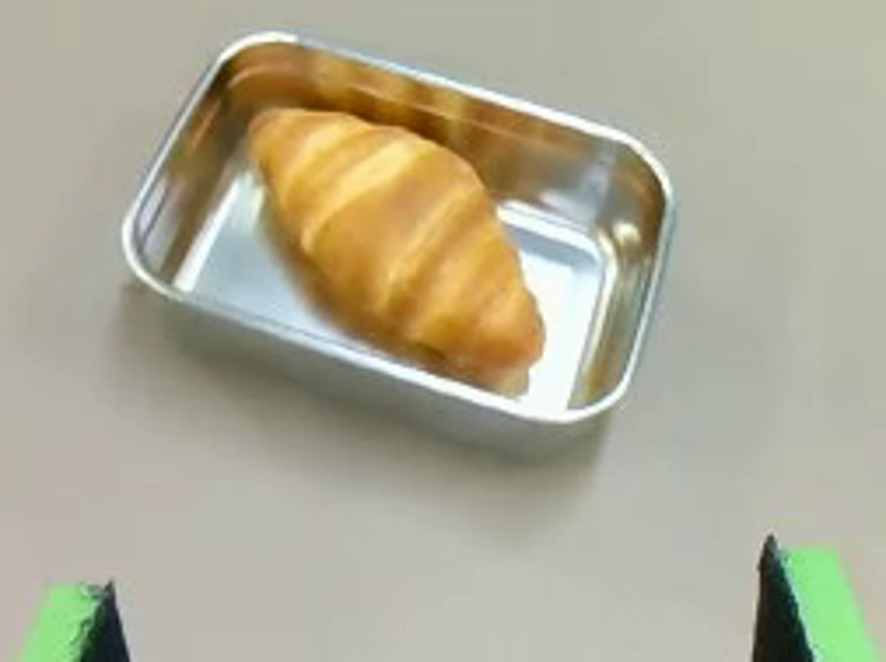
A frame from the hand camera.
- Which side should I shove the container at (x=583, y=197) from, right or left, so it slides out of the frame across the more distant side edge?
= right
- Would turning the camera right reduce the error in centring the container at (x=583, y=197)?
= yes
